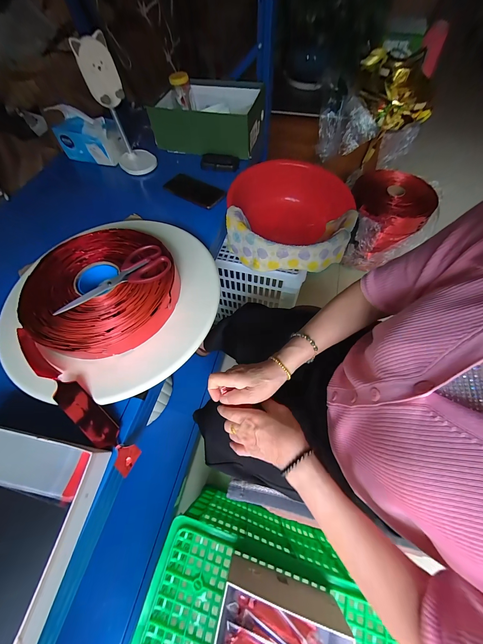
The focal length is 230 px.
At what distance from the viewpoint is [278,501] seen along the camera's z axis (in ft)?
1.428

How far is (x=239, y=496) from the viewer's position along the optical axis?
1.478 feet

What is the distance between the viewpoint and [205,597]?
0.450m

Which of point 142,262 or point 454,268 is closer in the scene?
point 454,268

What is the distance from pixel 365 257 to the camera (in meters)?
1.194

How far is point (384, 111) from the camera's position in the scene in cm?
102.1

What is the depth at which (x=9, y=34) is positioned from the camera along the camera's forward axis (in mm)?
857

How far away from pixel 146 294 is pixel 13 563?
432mm

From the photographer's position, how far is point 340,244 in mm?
568

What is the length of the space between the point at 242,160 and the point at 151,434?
3.041 feet

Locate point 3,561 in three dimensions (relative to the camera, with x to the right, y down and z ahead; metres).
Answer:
(-0.340, 0.342, 0.333)

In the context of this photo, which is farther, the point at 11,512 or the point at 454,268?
the point at 11,512

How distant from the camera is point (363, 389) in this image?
26.8cm

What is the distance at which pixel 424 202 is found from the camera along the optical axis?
1015mm

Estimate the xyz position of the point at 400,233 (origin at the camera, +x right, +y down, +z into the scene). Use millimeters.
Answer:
(735, -407, 1074)

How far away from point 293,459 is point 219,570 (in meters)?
0.383

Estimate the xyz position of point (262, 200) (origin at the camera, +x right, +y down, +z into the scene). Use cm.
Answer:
(6.3, -36.2, 69.5)

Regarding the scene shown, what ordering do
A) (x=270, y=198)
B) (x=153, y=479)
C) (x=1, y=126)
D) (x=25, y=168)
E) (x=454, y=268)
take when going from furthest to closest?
(x=1, y=126) → (x=25, y=168) → (x=153, y=479) → (x=270, y=198) → (x=454, y=268)

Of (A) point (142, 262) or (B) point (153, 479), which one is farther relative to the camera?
(B) point (153, 479)

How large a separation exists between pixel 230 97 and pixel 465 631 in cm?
114.7

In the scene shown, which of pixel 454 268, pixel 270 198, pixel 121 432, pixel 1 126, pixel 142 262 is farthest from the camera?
pixel 1 126

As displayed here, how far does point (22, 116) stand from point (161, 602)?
5.485 feet

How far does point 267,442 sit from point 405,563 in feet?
0.562
